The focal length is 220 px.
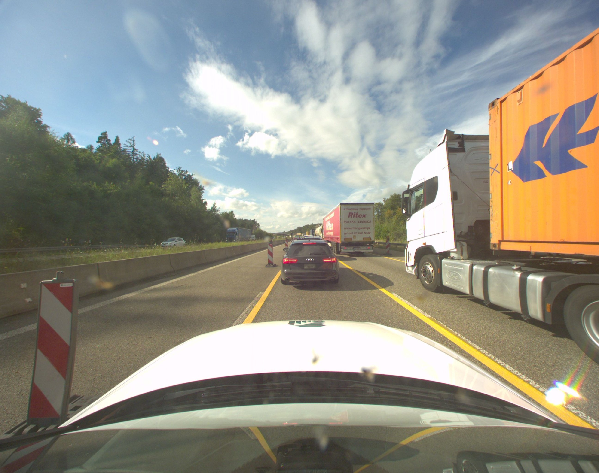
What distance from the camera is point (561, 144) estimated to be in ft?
9.61

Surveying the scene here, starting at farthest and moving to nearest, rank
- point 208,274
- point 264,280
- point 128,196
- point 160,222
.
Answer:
point 160,222, point 128,196, point 208,274, point 264,280

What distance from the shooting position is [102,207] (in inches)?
1297

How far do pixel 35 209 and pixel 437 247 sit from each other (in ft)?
111

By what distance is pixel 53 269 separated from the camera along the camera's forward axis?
18.1 feet

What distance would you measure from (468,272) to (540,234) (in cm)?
149

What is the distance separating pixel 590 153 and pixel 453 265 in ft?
9.24

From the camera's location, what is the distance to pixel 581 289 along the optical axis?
2.72 metres

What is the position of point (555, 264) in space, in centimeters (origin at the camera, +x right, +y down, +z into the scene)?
(475, 54, 423)

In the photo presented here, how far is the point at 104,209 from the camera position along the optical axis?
32.9m

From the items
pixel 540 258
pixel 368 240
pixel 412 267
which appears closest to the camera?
pixel 540 258

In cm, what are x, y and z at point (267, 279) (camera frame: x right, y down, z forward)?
(-133, 158, 814)

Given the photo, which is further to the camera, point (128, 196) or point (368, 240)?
point (128, 196)

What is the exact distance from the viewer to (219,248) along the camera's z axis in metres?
16.1

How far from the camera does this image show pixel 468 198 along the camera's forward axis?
5.30m

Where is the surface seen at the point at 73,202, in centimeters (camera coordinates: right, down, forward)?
(-2596, -361, 2527)

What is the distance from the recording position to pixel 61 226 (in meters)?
24.6

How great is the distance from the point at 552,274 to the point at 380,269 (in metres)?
7.08

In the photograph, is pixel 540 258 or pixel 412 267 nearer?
pixel 540 258

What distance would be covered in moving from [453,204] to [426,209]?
78 cm

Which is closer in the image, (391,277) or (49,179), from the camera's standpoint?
(391,277)

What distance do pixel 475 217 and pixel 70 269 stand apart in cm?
1032

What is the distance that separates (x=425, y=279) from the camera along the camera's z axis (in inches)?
241
